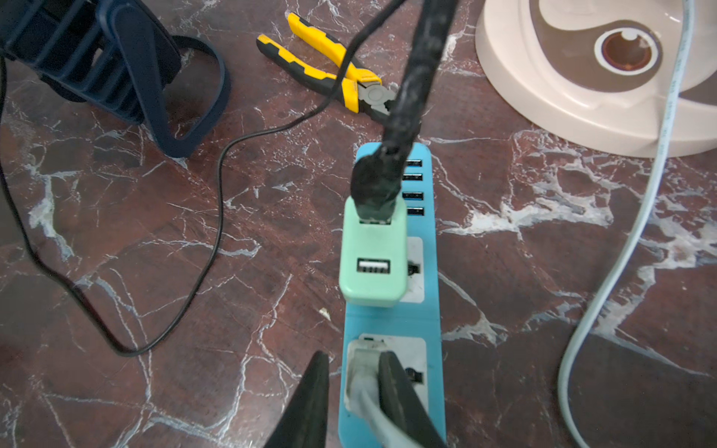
Operator: What's the left-right separation from the fingertips to the power strip at column 391, row 322? Round it. Say it as you would aloud.
Robot: two centimetres right
Operator: Project the fingertip-to-power strip at column 391, row 322 vector onto the approach axis: how long is it? Round it. Say it as you would aloud.
Robot: three centimetres
Operator: So how far away from us is the pliers at column 350, row 93 in this picture? Round it. Say it as you would aloud.
Robot: twenty centimetres
Operator: In the wrist view, how should the gripper be shifted to sit in line with the pliers at column 350, row 93? Round it. Say it as you would aloud.
Robot: zero centimetres left; eight centimetres up
